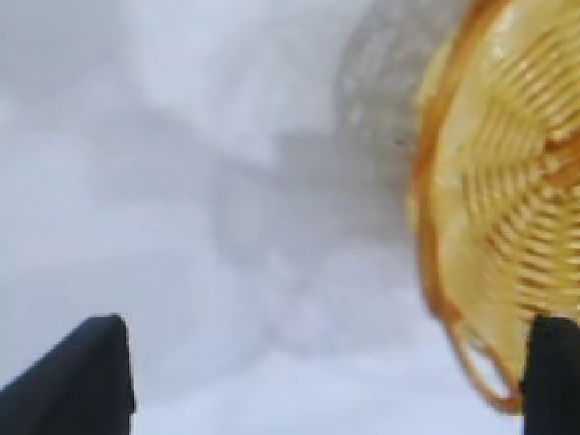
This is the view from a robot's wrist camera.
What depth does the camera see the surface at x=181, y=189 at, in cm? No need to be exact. 20 centimetres or so.
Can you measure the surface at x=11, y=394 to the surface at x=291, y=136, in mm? About 114 millimetres apart.
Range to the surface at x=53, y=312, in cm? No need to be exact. 20 centimetres or so.
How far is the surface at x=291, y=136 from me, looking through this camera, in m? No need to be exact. Its depth is about 0.20 metres.
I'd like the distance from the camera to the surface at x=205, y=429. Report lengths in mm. Looks like 217 millimetres.
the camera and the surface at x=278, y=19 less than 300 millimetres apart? yes
